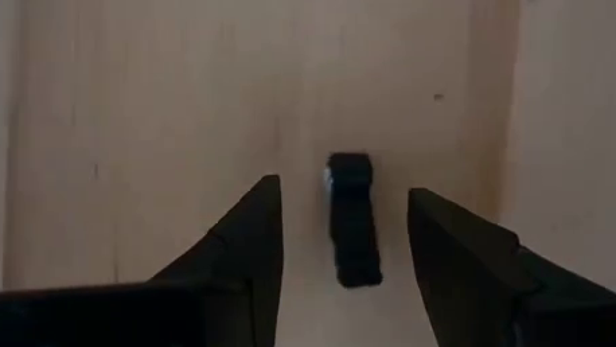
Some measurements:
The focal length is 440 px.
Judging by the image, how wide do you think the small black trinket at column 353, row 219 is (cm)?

Somewhere near 1.3 cm.

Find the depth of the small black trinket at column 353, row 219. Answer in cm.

I'd estimate 11.5 cm.

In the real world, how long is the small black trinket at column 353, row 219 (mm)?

It's about 36 mm long.

